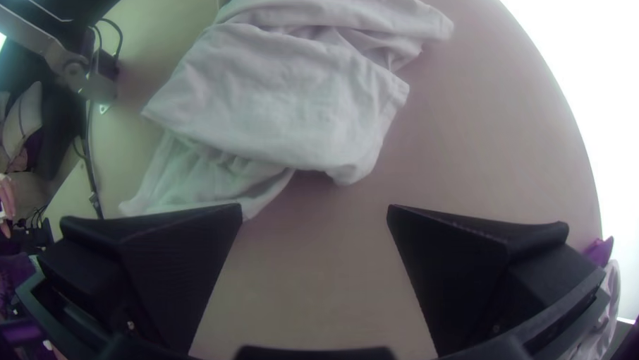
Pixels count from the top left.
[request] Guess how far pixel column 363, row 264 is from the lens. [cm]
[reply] 24.1 cm.
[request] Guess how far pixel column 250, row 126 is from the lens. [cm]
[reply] 16.8 cm.
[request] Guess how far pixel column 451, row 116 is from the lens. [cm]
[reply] 24.1 cm.
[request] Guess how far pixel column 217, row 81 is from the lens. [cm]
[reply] 16.4 cm.
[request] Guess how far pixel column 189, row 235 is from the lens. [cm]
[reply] 6.8 cm.
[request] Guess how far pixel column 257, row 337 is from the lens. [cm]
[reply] 24.3 cm.
